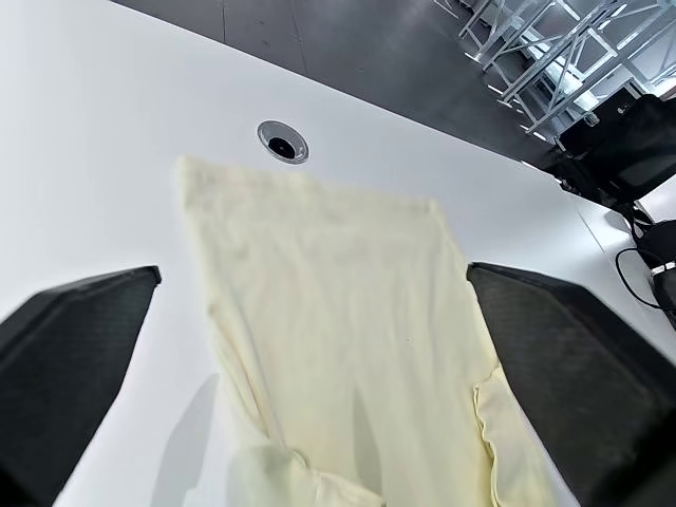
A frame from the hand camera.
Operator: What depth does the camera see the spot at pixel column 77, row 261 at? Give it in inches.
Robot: Roughly 7.7 in.
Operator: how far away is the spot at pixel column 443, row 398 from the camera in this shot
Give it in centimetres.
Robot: Roughly 28.2 cm.
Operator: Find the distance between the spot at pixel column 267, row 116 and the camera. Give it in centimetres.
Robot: Roughly 34.6 cm.
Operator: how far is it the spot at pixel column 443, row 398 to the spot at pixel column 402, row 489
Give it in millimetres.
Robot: Roughly 84 mm.
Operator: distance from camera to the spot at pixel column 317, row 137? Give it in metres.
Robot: Roughly 0.371 m.
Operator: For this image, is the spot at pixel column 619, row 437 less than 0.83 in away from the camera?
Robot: No.
